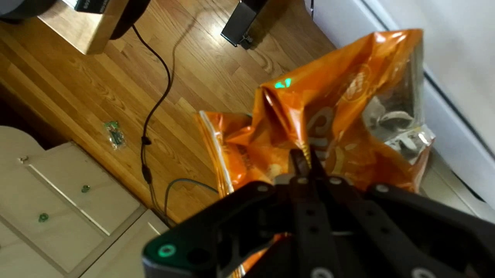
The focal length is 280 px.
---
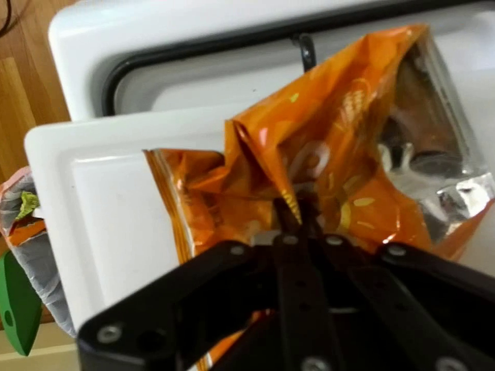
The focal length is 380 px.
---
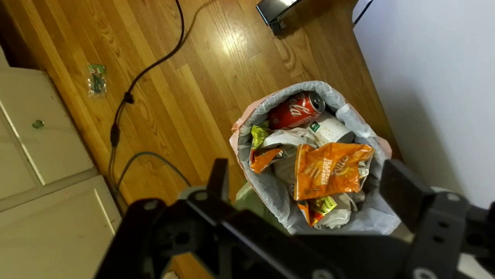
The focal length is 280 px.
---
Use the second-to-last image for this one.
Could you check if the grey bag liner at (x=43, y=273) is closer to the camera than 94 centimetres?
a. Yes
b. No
a

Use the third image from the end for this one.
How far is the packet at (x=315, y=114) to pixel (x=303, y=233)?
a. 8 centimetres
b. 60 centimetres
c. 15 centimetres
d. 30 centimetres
a

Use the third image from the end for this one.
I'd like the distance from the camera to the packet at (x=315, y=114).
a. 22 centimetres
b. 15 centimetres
b

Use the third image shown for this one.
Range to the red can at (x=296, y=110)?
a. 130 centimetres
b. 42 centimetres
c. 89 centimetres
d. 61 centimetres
d

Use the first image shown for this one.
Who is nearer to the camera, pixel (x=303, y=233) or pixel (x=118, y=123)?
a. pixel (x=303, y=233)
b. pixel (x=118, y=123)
a

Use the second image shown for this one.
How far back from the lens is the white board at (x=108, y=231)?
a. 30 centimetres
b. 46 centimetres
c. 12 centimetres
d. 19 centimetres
d

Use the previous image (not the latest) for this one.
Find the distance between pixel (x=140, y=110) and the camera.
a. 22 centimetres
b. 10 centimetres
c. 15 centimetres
a

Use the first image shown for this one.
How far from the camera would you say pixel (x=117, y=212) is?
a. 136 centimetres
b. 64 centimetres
a

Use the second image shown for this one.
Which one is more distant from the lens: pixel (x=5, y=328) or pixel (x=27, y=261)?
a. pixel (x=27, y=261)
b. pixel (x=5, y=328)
b

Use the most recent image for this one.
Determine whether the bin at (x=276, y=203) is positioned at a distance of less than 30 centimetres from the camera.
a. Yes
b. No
b

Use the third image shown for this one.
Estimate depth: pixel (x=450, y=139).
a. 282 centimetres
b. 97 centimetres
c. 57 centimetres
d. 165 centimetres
c

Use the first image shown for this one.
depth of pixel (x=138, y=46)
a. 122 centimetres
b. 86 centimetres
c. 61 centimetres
a

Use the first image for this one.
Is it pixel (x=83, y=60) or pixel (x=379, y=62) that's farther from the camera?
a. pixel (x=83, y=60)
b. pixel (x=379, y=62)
a

